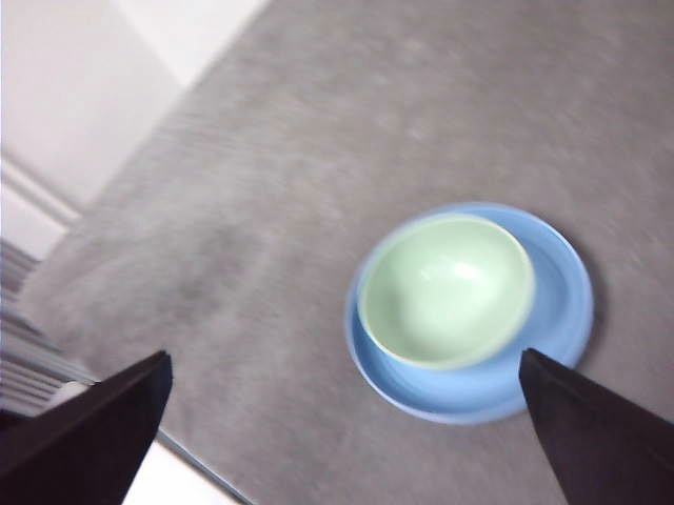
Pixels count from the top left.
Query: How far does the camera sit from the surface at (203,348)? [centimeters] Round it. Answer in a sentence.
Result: The camera sees the surface at (203,348) at a depth of 52 cm.
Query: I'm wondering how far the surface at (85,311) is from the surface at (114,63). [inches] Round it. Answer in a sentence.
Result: From the surface at (114,63) to the surface at (85,311) it is 34 in.
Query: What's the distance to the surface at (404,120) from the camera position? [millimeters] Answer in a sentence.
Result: The camera sees the surface at (404,120) at a depth of 578 mm.
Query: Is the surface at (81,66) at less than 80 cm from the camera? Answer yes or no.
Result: No.
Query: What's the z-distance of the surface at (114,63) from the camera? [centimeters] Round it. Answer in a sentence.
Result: Seen from the camera, the surface at (114,63) lies at a depth of 124 cm.
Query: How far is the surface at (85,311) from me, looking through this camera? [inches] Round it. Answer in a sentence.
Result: The depth of the surface at (85,311) is 25 in.
